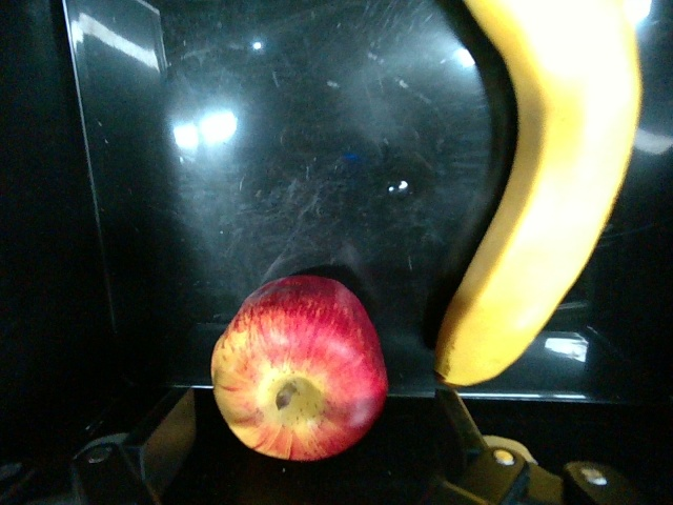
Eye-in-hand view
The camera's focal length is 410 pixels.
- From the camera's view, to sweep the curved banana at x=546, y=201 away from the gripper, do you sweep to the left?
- No
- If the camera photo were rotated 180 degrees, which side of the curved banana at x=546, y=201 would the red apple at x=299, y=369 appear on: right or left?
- Right
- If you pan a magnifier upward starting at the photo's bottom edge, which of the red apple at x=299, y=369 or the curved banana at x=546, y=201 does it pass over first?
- The red apple
